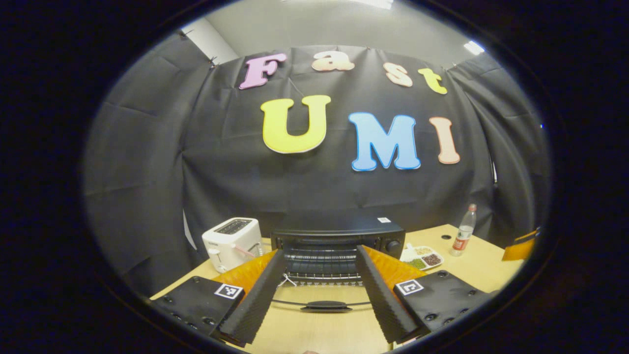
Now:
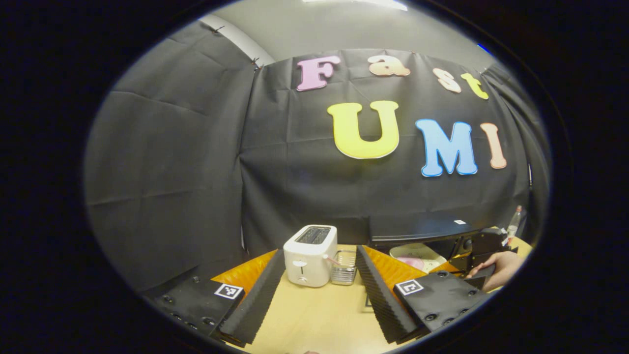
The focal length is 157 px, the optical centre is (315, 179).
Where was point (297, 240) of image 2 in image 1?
[216, 230]
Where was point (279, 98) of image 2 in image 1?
[222, 97]
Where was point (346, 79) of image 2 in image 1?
[286, 76]
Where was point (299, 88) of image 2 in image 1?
[240, 87]
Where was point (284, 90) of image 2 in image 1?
[228, 89]
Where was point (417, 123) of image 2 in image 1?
[351, 116]
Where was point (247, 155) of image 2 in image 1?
[188, 152]
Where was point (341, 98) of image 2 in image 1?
[277, 94]
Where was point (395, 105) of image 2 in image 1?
[327, 99]
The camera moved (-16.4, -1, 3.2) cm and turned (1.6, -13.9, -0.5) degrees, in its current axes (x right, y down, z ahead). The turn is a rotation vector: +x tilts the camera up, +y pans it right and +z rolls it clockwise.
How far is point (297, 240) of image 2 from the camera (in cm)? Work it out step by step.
In image 1: (216, 230)
Lens distortion: too large to triangulate
Estimated depth ≈ 43.1 cm
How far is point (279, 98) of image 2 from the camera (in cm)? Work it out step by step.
In image 1: (222, 97)
Lens distortion: too large to triangulate
Estimated depth ≈ 83.1 cm
